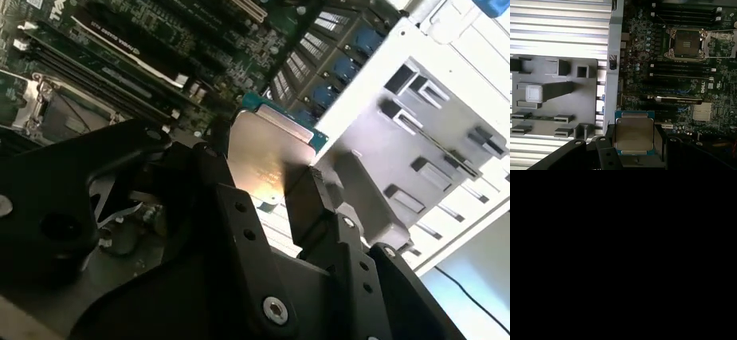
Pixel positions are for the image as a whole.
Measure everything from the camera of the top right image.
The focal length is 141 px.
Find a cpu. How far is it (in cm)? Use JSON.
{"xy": [634, 132], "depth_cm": 15.8}
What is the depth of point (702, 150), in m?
0.10
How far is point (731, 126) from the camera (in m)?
0.34
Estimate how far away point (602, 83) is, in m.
0.36
